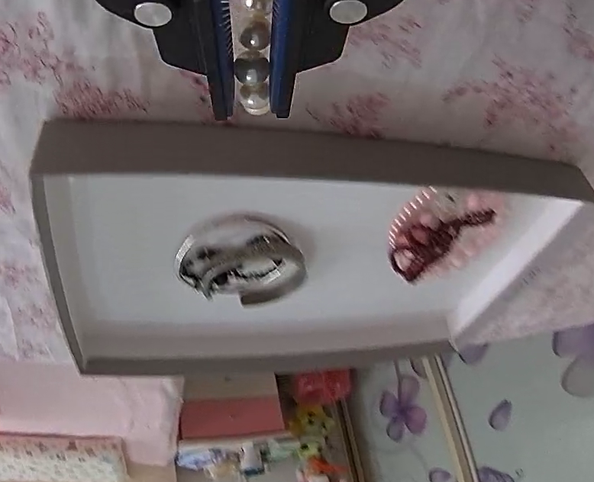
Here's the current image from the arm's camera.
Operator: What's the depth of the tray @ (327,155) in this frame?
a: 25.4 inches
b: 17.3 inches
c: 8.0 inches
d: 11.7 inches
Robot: c: 8.0 inches
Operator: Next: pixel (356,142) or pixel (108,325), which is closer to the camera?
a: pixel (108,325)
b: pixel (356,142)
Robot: b: pixel (356,142)
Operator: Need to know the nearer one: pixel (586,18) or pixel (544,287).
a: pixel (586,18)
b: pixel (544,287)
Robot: a: pixel (586,18)
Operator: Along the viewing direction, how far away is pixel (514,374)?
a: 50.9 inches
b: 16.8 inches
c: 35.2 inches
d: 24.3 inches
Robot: a: 50.9 inches
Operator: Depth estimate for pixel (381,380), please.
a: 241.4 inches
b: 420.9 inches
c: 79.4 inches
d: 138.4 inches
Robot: c: 79.4 inches
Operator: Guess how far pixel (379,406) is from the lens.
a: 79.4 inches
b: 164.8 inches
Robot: a: 79.4 inches
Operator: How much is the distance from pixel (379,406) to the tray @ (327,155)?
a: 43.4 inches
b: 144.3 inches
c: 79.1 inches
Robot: c: 79.1 inches
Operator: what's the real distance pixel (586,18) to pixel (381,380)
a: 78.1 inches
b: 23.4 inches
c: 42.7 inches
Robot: a: 78.1 inches
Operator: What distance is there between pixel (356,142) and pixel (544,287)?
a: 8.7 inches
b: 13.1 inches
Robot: b: 13.1 inches
